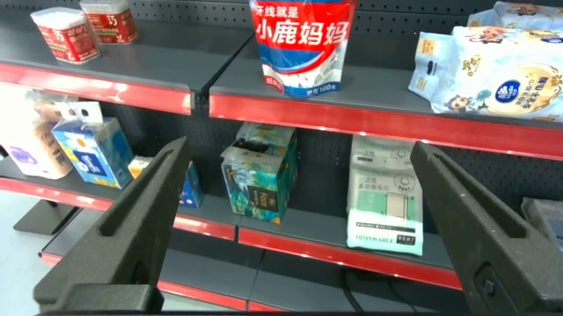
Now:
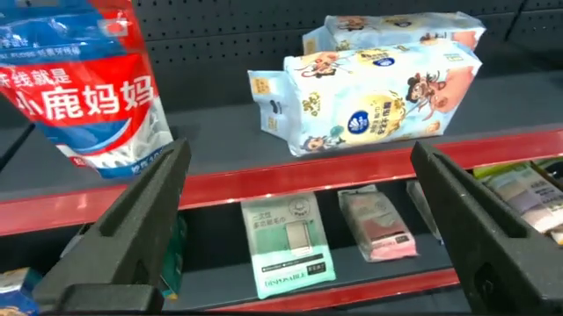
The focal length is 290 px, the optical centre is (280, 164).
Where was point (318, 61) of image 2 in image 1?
[486, 32]
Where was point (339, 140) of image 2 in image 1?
[483, 104]
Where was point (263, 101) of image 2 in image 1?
[422, 61]
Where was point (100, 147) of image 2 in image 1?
[293, 69]
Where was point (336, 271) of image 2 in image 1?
[423, 249]
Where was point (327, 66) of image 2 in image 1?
[494, 36]
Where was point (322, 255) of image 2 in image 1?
[414, 230]
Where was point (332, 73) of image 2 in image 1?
[499, 41]
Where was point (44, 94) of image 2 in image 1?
[278, 23]
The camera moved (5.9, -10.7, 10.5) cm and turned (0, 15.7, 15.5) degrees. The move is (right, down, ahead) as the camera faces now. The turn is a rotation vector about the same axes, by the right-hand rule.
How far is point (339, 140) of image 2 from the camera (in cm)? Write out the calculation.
In image 1: (483, 104)
Lens distortion: small
Corrected for the turn = (483, 104) rotated by (0, -15.7, -15.5) degrees = (363, 76)
Disparity in y = 76 - 140 = -64 px
Pixels from centre = 76 - 164 = -88 px
Depth = (focal length × move down - pixels from centre × move ahead) / disparity = (290 × (-10.7) - (-88) × 10.5) / (-64) = (-3103 - (-924)) / (-64) = -2179 / (-64) = 34.0 cm
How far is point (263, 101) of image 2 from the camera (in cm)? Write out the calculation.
In image 1: (422, 61)
Lens distortion: small
Corrected for the turn = (422, 61) rotated by (0, -15.7, -15.5) degrees = (305, 47)
Disparity in y = 47 - 101 = -54 px
Pixels from centre = 47 - 164 = -117 px
Depth = (focal length × move down - pixels from centre × move ahead) / disparity = (290 × (-10.7) - (-117) × 10.5) / (-54) = (-3103 - (-1228.5)) / (-54) = -1874.5 / (-54) = 34.7 cm
